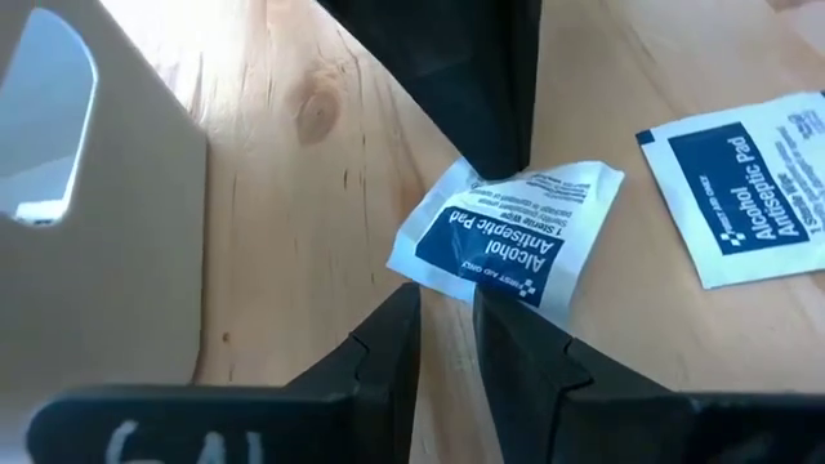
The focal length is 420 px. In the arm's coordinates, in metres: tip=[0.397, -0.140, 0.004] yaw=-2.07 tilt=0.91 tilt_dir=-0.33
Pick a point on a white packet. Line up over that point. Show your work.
White packet: at (735, 159)
Spot straight below the gripper: (455, 313)
Offset right in the picture ≈ 0.078 m
Offset up in the picture ≈ 0.035 m
Picture right, in the arm's axes = (cos(yaw), sin(yaw)) = (cos(-2.07), sin(-2.07)) = (-0.479, -0.878)
Picture up, in the arm's axes = (-sin(yaw), cos(yaw)) = (0.878, -0.479)
Move = offset right × picture right + offset up × picture up = 0.078 × (-0.479, -0.878) + 0.035 × (0.878, -0.479) = (-0.007, -0.085) m
Target = tip + move = (0.397, -0.140) + (-0.007, -0.085) = (0.390, -0.225) m
Distance to move = √((-0.007)² + (-0.085)²) = 0.085 m
Lined up to begin with (within 0.02 m)? 0.085 ≥ 0.02, so no
